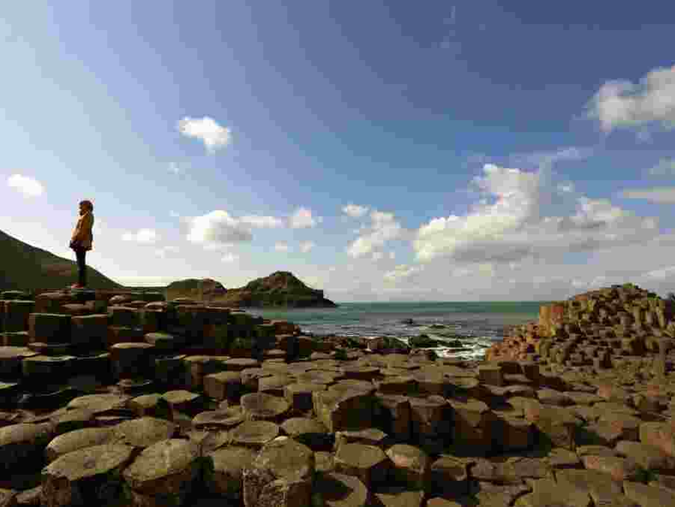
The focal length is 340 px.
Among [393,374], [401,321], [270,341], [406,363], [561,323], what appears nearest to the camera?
[393,374]

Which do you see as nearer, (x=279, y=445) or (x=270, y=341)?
(x=279, y=445)

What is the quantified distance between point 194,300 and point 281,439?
8.83m

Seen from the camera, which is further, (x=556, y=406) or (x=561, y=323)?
(x=561, y=323)

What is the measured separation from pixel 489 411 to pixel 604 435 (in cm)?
149

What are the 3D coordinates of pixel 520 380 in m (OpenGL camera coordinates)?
(3.38, -2.35, -6.31)

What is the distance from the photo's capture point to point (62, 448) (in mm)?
3347

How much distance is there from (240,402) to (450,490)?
9.92ft

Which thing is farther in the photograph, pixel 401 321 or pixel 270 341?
pixel 401 321

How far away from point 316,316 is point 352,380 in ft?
233

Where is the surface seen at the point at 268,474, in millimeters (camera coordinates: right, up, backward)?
(-544, -1759, -2709)

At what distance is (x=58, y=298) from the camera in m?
8.01

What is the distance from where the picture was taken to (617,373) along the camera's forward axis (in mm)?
11147

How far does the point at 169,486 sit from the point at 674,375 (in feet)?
44.1

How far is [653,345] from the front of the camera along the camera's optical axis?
13088mm

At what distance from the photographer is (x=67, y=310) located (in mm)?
7612

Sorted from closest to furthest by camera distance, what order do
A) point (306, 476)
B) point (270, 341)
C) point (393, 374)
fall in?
point (306, 476) < point (393, 374) < point (270, 341)

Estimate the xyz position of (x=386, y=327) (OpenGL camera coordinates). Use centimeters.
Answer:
(680, -1028, -4726)

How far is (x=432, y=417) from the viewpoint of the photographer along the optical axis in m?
4.31

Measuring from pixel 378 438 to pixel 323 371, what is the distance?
2.13 metres

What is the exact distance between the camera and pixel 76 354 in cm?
633

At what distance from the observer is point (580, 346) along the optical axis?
13.9 meters

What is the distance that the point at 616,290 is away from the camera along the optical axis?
1992 cm
